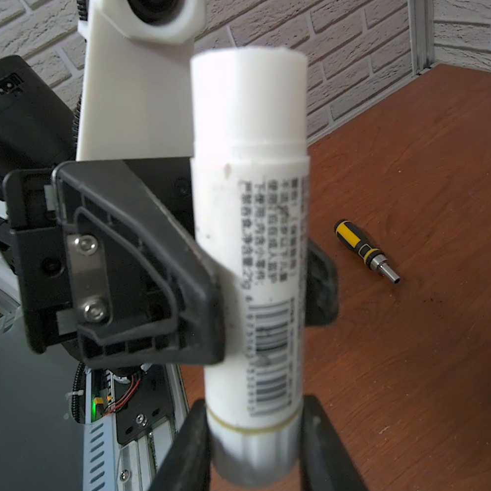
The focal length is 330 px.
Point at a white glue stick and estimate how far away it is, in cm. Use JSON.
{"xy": [249, 85], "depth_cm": 5.8}
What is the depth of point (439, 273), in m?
0.392
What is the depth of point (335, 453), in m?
0.070
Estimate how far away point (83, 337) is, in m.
0.113
